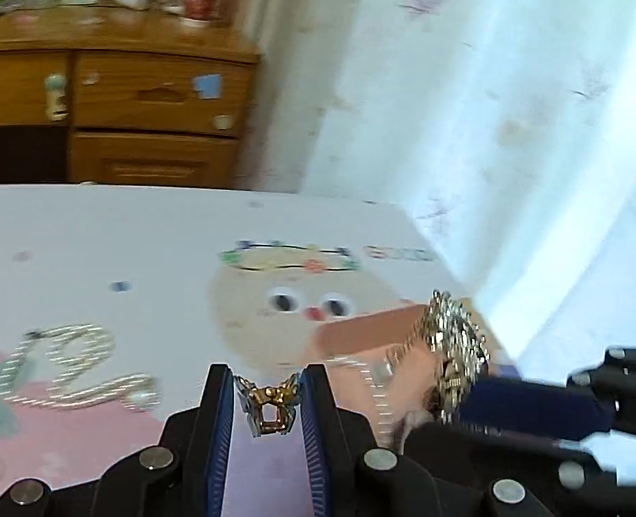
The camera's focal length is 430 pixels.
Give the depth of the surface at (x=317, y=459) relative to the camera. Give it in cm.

The depth is 8.3 centimeters.

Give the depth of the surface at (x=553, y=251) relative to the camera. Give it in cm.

The depth is 34.4 centimeters.

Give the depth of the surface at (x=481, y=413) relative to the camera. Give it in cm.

The depth is 12.1 centimeters.

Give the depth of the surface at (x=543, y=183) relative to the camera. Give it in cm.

The depth is 35.5 centimeters.

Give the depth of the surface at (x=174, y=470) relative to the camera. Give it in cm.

The depth is 7.0 centimeters.

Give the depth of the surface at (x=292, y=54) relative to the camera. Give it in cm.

The depth is 64.5 centimeters.

